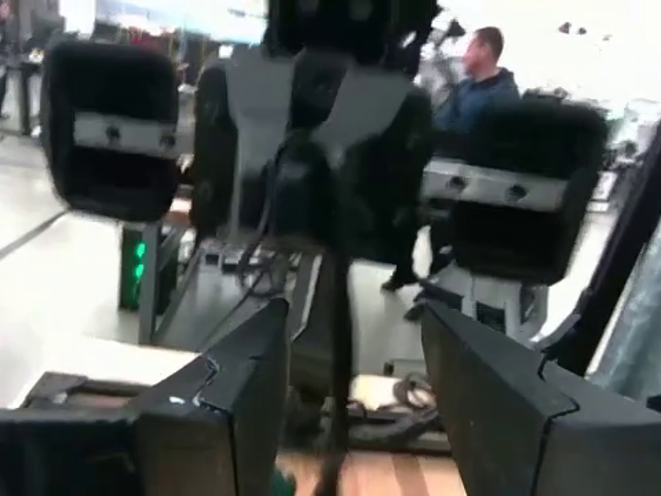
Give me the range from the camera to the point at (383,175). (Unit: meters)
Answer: roughly 0.135 metres
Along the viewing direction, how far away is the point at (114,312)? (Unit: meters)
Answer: roughly 2.407 metres
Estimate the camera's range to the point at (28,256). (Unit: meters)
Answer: roughly 2.797 metres
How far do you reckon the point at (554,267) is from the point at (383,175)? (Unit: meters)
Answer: roughly 0.070 metres
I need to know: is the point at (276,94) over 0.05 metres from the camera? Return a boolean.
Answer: true
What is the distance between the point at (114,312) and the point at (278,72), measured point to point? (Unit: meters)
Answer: roughly 2.589 metres
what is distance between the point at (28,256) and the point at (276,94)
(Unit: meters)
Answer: roughly 3.298 metres
